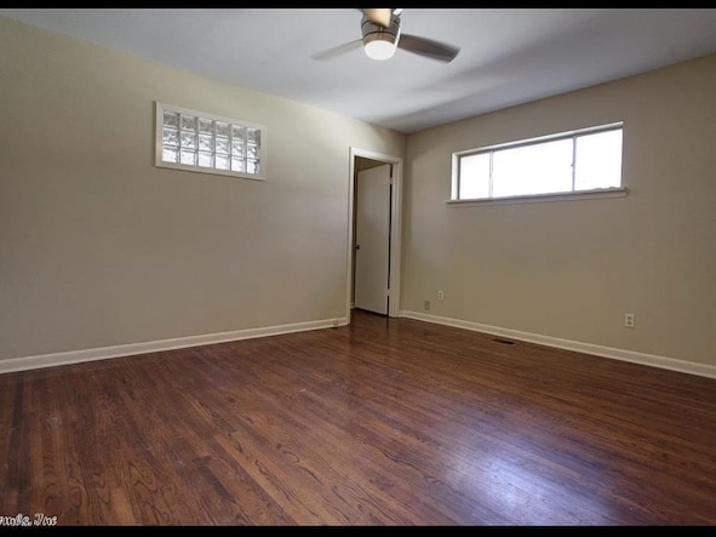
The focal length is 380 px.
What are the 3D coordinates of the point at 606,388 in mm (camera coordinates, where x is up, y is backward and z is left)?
(-823, -2544, -1707)

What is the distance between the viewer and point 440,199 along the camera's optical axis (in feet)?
15.6

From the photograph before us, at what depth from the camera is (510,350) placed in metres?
3.50

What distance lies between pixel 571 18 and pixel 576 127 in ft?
4.46

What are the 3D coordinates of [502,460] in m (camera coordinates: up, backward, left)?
(-0.86, -1.68, -0.65)

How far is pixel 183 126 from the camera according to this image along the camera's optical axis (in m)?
3.44

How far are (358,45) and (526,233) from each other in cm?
253

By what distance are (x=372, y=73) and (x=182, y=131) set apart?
70.2 inches

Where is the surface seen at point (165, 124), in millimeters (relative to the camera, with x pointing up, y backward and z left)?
(1265, -3343, 1686)

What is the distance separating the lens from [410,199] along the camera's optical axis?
5151 mm

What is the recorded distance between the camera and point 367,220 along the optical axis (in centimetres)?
557

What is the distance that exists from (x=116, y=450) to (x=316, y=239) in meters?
2.93

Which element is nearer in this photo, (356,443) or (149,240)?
(356,443)

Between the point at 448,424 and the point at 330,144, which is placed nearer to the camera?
the point at 448,424

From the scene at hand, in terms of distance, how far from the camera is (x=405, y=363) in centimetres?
311

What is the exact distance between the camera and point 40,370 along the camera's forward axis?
279 cm

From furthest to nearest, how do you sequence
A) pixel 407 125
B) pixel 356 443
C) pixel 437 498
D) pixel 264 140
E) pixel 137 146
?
pixel 407 125
pixel 264 140
pixel 137 146
pixel 356 443
pixel 437 498

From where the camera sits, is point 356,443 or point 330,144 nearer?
point 356,443

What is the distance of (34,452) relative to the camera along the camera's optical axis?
170 cm

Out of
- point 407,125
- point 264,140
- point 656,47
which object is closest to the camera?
point 656,47

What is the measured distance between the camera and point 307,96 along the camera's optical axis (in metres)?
3.90

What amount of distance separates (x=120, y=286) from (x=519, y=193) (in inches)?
155

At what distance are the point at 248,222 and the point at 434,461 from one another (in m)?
2.92
